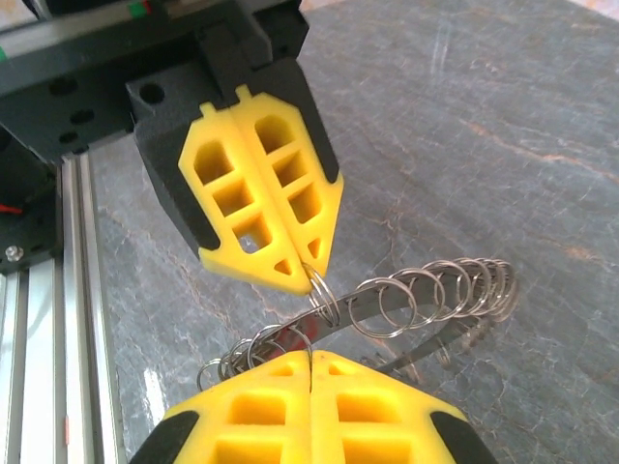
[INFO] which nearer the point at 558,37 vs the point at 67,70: The point at 67,70
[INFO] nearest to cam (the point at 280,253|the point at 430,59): The point at 280,253
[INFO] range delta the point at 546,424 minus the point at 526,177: -4.9 inches
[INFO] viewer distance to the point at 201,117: 4.0 inches
